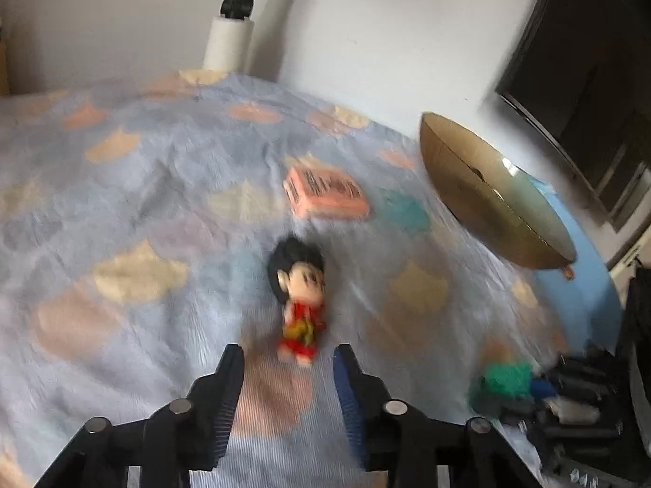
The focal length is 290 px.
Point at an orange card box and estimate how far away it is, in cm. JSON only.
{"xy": [327, 191], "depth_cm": 20.1}
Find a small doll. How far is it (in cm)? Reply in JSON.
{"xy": [298, 303], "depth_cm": 13.7}
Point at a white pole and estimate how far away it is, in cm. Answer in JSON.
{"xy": [233, 34], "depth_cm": 20.8}
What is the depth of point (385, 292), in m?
0.18
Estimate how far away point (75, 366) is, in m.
0.11
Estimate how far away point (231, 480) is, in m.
0.10
